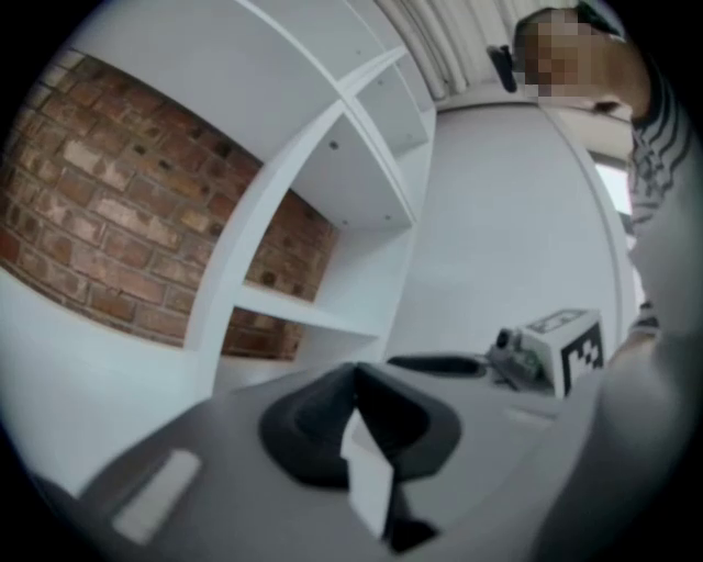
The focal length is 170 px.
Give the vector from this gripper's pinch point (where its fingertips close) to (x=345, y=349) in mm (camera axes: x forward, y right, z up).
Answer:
(223, -24, -93)

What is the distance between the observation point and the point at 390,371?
0.297 ft

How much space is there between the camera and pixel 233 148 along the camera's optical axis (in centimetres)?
28.6

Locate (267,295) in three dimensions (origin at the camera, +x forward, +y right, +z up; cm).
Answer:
(12.8, -7.1, -1.3)

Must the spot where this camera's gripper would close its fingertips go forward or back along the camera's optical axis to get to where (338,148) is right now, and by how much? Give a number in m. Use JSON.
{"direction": "forward", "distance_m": 0.102}

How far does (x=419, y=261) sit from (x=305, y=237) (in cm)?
47.2

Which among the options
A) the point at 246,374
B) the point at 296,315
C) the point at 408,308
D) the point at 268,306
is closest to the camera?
the point at 268,306

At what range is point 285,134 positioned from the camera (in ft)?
0.713

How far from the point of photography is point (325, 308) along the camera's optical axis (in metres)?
0.409

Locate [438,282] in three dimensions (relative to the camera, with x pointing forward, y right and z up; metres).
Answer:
(0.605, 0.335, -0.008)

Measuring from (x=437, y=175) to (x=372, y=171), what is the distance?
808 millimetres

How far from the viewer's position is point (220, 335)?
101mm

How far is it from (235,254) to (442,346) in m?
0.625

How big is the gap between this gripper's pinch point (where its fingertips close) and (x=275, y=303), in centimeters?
8.6

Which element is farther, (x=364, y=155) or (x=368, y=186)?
(x=368, y=186)

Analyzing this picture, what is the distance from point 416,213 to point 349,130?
0.757ft

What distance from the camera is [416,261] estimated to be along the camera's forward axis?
0.687 metres

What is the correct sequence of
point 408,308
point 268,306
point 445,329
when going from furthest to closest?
1. point 408,308
2. point 445,329
3. point 268,306

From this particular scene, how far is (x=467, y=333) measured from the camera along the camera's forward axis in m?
0.486

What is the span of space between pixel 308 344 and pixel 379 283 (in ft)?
0.778

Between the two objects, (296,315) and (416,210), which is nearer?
(296,315)

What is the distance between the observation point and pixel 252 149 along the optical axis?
264mm

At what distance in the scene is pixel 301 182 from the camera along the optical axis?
1.035 ft

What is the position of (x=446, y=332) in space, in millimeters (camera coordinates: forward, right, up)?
(527, 330, -183)

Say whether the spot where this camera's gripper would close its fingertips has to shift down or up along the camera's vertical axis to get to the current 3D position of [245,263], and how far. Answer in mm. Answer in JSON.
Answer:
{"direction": "up", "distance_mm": 66}

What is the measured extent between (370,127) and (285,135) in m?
0.149

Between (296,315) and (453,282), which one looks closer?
(296,315)
